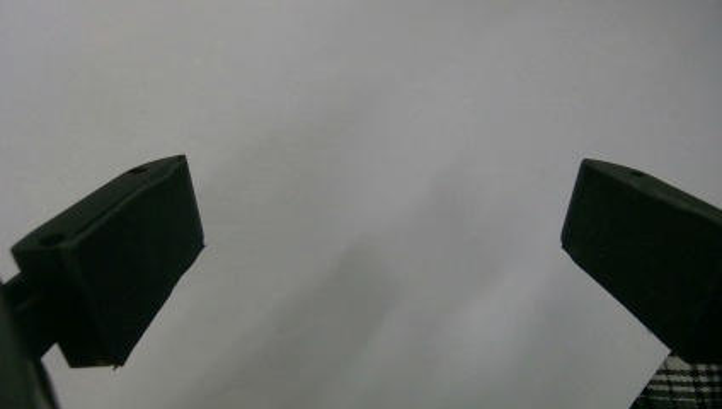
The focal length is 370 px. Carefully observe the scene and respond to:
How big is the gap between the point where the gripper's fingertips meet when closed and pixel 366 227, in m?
0.051

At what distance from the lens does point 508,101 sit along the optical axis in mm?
182

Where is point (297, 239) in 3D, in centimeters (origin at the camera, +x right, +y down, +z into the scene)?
(-2.7, 1.4, 15.5)

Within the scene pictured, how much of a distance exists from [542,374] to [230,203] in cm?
14.0

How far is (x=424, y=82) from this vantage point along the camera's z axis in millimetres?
188

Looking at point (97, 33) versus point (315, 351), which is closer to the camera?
point (315, 351)

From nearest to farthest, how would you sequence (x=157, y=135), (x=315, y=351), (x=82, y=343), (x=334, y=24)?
(x=82, y=343)
(x=315, y=351)
(x=157, y=135)
(x=334, y=24)

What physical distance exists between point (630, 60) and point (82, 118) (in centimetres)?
28.2

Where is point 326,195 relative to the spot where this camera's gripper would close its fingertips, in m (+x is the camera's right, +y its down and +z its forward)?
(-0.020, 0.000, 0.056)

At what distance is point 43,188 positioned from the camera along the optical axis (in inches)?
6.56

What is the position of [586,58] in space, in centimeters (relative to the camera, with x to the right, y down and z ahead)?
(11.8, -7.7, 19.2)

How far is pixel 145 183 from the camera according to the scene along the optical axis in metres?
0.071

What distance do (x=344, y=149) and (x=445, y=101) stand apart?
0.056 metres

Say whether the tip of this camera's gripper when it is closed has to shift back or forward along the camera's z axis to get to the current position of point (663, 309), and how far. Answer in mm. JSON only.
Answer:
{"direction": "back", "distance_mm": 42}

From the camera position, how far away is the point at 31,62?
0.651ft

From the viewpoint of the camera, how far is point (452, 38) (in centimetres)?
20.1

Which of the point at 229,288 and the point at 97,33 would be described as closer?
the point at 229,288

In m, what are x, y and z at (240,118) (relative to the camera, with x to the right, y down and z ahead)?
(-0.059, -0.042, 0.181)

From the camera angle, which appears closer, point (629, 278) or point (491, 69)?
point (629, 278)

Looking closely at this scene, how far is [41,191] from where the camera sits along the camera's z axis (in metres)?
0.166

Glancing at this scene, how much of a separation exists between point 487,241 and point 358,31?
13.3 centimetres

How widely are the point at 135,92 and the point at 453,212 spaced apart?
17.0cm

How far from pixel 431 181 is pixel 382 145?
29 mm

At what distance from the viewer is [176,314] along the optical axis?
14.3 centimetres

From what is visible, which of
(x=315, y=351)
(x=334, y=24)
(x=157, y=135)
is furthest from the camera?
(x=334, y=24)

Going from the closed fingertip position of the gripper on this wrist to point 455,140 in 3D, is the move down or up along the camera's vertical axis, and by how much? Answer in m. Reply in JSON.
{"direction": "up", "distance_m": 0.025}

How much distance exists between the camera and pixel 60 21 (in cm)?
21.1
